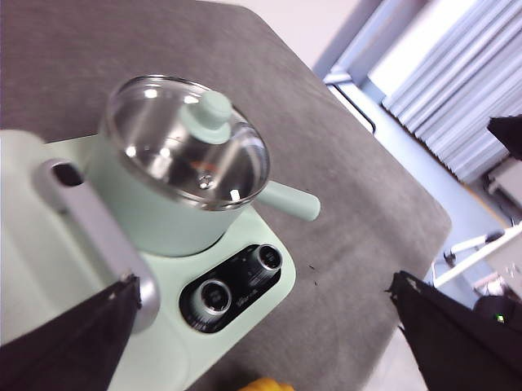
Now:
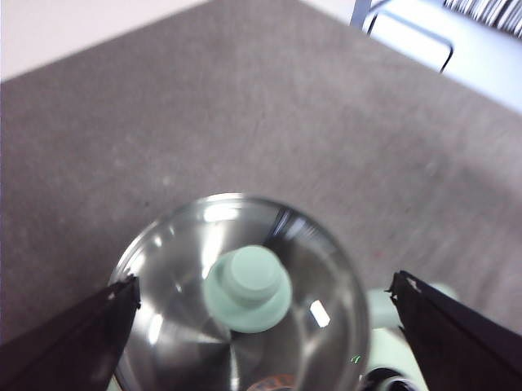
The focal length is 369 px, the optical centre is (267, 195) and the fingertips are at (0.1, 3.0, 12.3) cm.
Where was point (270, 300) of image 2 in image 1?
[218, 129]
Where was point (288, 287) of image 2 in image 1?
[229, 129]
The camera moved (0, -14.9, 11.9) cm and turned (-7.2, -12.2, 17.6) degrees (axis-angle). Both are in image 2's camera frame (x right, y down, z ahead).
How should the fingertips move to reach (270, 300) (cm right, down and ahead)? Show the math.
Match in image 1: (218, 129)
Lens distortion: small
Corrected for the turn = (218, 129) rotated by (7.2, 12.2, -17.6) degrees = (270, 88)
Parallax in y = 88 - 300 = -212 px
Pixels from centre = 88 - 195 = -107 px
Depth = (focal length * move down - pixels from centre * move ahead) / parallax = (369 * (-14.9) - (-107) * 11.9) / (-212) = (-5498.1 - (-1273.3)) / (-212) = -4224.8 / (-212) = 19.9 cm
Right of the camera = (x - centre x) * depth / focal length = (270 - 267) * 19.9 / 369 = 0.2 cm
Down from the camera = (y - centre y) * depth / focal length = (300 - 195) * 19.9 / 369 = 5.7 cm
Offset = (right, down, depth) - fingertips = (0.2, 5.7, 19.9) - (0.1, 3.0, 12.3) = (0.1, 2.7, 7.6) cm
Between the fingers? no
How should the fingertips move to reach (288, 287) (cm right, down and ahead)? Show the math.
Match in image 1: (229, 129)
Lens distortion: small
Corrected for the turn = (229, 129) rotated by (7.2, 12.2, -17.6) degrees = (281, 84)
Parallax in y = 84 - 287 = -203 px
Pixels from centre = 84 - 195 = -111 px
Depth = (focal length * move down - pixels from centre * move ahead) / parallax = (369 * (-14.9) - (-111) * 11.9) / (-203) = (-5498.1 - (-1320.9)) / (-203) = -4177.2 / (-203) = 20.6 cm
Right of the camera = (x - centre x) * depth / focal length = (288 - 267) * 20.6 / 369 = 1.2 cm
Down from the camera = (y - centre y) * depth / focal length = (287 - 195) * 20.6 / 369 = 5.1 cm
Offset = (right, down, depth) - fingertips = (1.2, 5.1, 20.6) - (0.1, 3.0, 12.3) = (1.1, 2.1, 8.3) cm
Between the fingers? no
